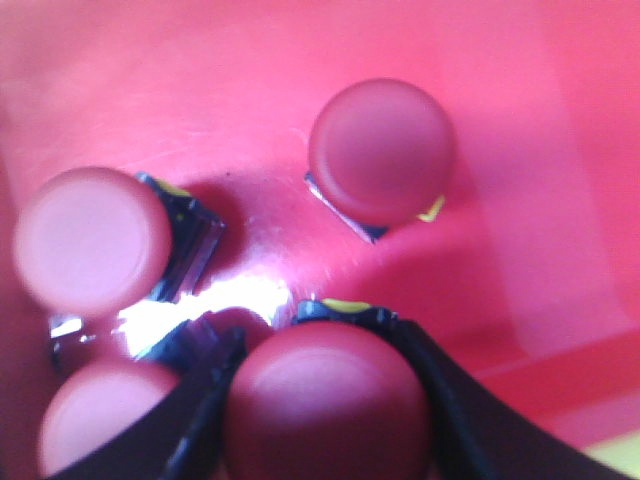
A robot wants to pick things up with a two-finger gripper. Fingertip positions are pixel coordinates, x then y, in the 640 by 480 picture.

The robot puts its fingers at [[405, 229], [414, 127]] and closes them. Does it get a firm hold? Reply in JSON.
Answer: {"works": false, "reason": "too_narrow"}

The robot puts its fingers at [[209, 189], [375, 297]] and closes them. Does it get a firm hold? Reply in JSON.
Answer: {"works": false, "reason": "slips"}

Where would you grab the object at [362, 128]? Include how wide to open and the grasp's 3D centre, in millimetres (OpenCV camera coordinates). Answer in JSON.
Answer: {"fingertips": [[284, 125], [455, 222]], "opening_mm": 60, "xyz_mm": [16, -17, 150]}

